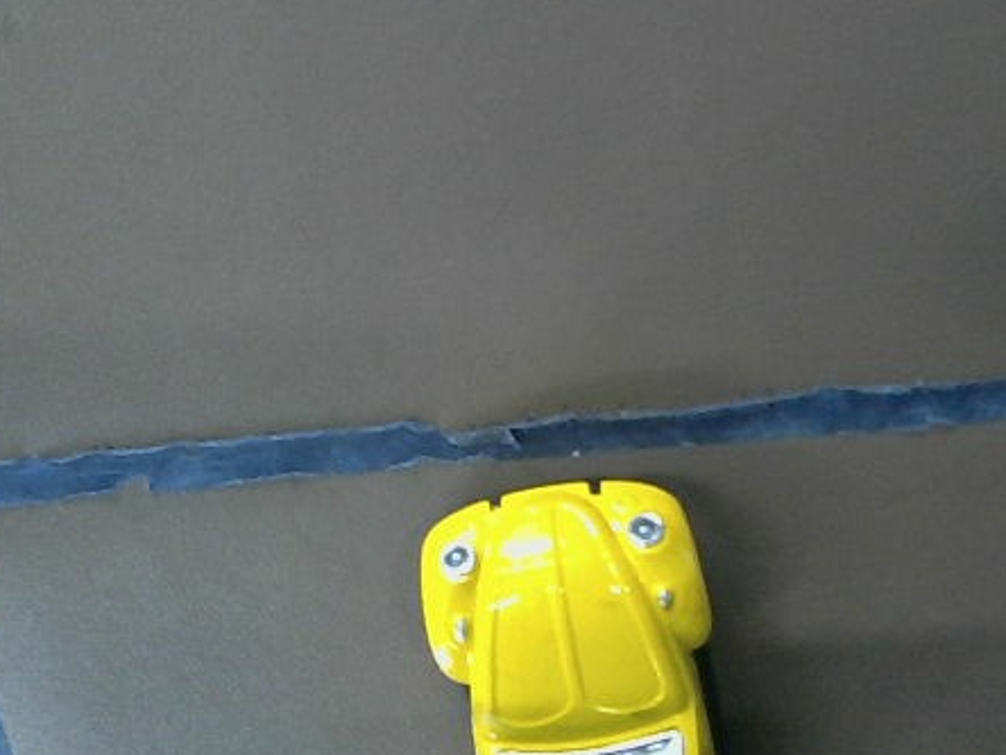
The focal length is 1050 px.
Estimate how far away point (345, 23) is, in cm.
16.9
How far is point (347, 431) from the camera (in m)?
0.189
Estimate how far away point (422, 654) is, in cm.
20.2
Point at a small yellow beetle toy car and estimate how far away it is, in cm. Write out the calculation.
Pixel: (563, 595)
Opposite edges: (453, 678), (702, 644)
Span in the image = sqrt((702 - 453)^2 + (678 - 644)^2) = 251 px
True span: about 4.2 cm
Distance = focal length * true span / span in the image = 1050 * 4.2 / 251 = 17.6 cm
